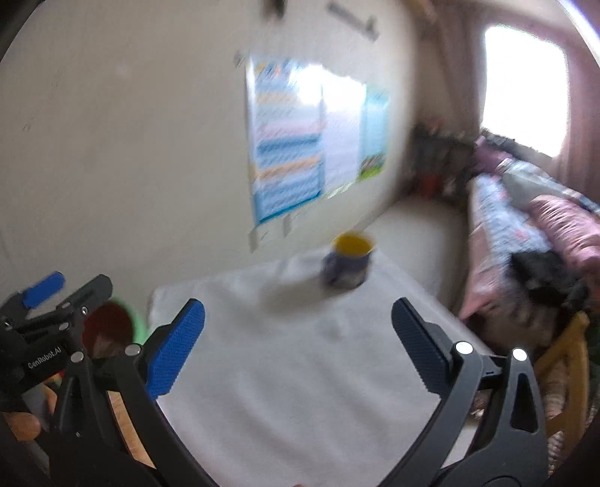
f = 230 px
- the bin at (112, 322) vs the spot at pixel (345, 418) nearer: the spot at pixel (345, 418)
- the spot at pixel (112, 233) vs the spot at pixel (241, 157) nearer: the spot at pixel (112, 233)
- the spot at pixel (223, 244) vs the spot at pixel (194, 309) nearer: the spot at pixel (194, 309)
- the spot at pixel (494, 220) vs the spot at pixel (405, 287) nearer: the spot at pixel (405, 287)
